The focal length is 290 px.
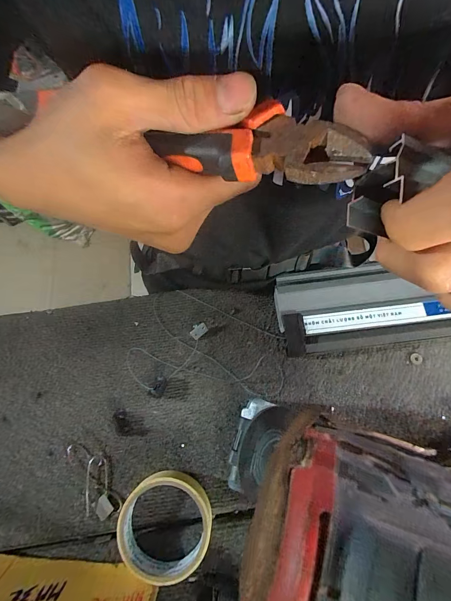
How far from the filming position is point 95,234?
162.4 centimetres

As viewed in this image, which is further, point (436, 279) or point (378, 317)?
point (378, 317)

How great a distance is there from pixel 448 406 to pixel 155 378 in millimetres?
337

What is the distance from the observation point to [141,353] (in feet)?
1.187

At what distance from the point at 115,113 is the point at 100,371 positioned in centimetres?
30.4

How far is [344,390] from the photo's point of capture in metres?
0.341

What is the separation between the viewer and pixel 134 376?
13.85 inches

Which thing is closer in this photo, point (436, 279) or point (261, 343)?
point (436, 279)

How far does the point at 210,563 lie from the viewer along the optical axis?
293mm

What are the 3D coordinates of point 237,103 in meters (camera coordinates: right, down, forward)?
(0.005, -0.084, 0.125)

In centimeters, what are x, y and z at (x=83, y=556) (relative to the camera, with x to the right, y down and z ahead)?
(-14.0, 25.1, 28.9)

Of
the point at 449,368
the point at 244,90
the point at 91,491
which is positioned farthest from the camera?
the point at 449,368

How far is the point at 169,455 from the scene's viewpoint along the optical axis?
1.055ft

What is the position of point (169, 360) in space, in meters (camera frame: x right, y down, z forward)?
(-0.068, 0.074, 0.358)

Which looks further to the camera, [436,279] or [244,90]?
[244,90]

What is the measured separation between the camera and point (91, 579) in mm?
279

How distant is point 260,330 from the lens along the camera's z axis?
36.8 centimetres

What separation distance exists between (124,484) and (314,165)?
34.8 centimetres

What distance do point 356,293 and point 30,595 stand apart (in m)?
0.438

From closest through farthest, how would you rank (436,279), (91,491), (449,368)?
1. (436,279)
2. (91,491)
3. (449,368)

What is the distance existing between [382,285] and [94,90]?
34.2cm

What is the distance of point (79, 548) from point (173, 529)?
0.092 m

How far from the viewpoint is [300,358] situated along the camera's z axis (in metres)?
0.354
